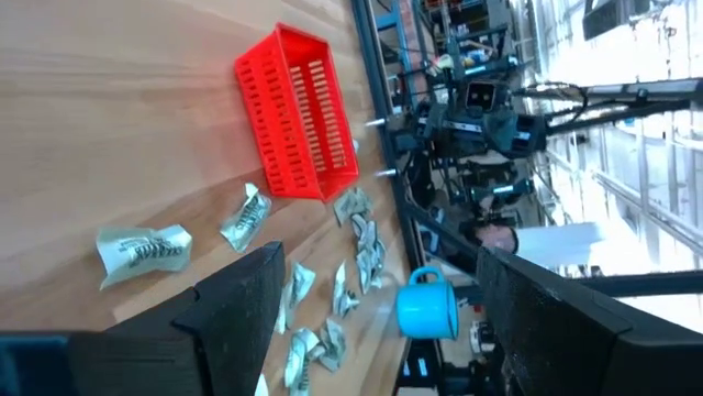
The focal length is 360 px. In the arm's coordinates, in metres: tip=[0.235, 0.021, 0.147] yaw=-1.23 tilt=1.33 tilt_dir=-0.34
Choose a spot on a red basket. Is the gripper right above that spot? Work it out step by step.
Red basket: at (283, 69)
Going straight down, the gripper lands at: (49, 305)
Gap right in the image: about 0.066 m
Gap up in the image: about 0.201 m
Image right, in the arm's axes = (cos(yaw), sin(yaw)) = (cos(-1.23), sin(-1.23)) = (0.334, -0.942)
Image up, in the arm's axes = (-sin(yaw), cos(yaw)) = (0.942, 0.334)
Move = gap right * image right + gap up * image up = 0.066 * (0.334, -0.942) + 0.201 * (0.942, 0.334) = (0.211, 0.005) m
Goal = tip + move = (0.235, 0.021) + (0.211, 0.005) = (0.446, 0.026) m
Length of the move = sqrt(0.211^2 + 0.005^2) = 0.211 m
Lined up (within 0.02 m)? 0.211 >= 0.02, so no
